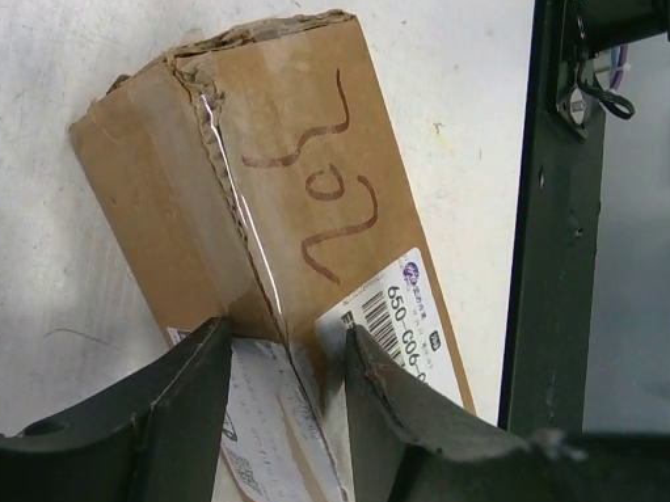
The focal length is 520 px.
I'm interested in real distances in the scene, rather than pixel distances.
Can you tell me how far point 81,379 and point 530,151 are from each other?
13.91 inches

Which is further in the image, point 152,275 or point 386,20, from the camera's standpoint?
point 386,20

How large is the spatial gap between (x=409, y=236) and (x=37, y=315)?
0.393 feet

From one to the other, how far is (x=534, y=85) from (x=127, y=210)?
0.351 meters

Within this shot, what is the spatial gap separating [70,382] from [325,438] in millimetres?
84

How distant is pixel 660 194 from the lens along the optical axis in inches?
25.35

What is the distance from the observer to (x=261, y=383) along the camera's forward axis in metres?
0.148

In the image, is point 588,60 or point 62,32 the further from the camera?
point 588,60

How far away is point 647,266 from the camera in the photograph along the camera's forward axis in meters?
0.601

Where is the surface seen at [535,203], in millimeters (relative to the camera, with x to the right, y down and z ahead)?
(151, -35, 401)

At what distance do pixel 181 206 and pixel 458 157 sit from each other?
225 mm

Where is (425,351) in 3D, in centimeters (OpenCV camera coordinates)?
(3.0, 3.4, 17.4)

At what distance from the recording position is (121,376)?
17.0cm

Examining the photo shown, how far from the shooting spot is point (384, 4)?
0.279 meters

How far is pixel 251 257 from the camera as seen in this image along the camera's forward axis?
127mm

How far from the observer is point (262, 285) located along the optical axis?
0.422 feet

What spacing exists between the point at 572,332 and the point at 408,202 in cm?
33.6

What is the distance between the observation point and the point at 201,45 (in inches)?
4.89

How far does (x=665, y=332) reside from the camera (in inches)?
25.61

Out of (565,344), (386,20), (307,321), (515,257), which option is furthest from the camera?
(565,344)

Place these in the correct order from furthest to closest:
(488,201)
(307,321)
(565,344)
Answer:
(565,344) > (488,201) > (307,321)

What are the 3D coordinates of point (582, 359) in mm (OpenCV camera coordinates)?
(216, 96, 458)
